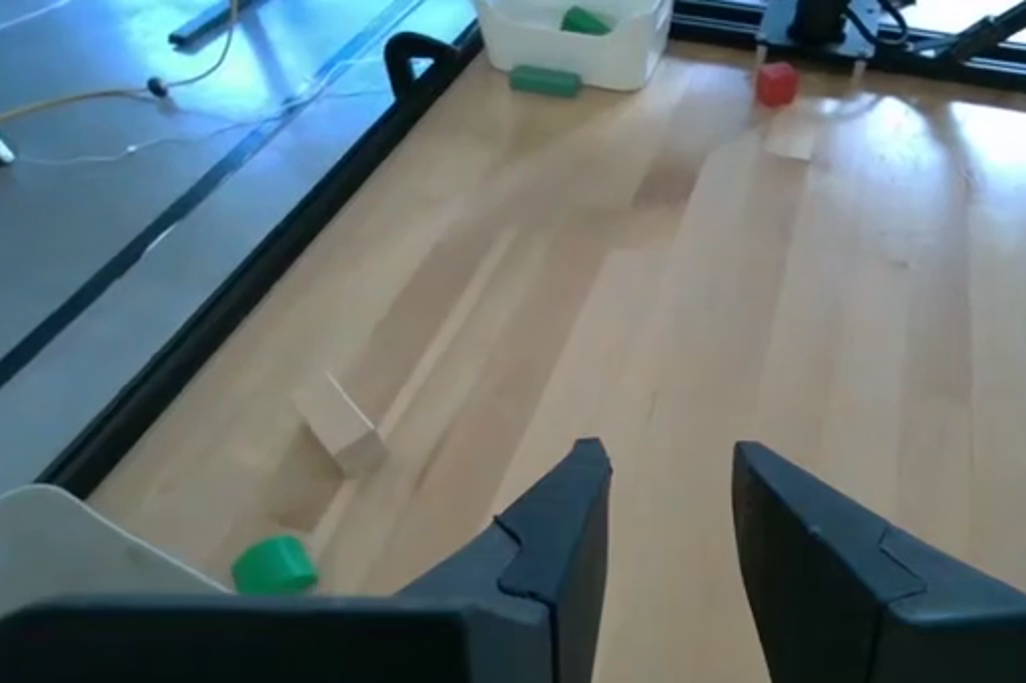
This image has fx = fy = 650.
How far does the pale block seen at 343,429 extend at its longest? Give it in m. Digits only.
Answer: 0.069
